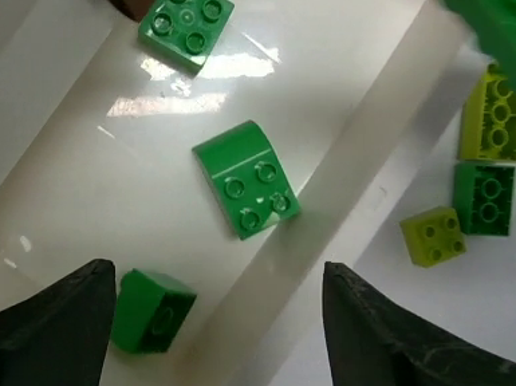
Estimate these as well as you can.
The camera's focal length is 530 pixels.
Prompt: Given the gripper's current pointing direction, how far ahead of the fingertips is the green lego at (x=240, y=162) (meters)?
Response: Estimated 0.088m.

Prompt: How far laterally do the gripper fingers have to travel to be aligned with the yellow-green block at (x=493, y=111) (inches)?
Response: Probably 7.0in right.

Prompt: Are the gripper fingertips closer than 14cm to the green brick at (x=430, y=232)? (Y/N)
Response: N

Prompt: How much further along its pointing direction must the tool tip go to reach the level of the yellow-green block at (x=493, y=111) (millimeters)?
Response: 196mm in the pointing direction.

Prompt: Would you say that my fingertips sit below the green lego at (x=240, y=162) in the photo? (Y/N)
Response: Y.

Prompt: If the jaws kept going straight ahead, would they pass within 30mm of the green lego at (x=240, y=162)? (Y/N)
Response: N

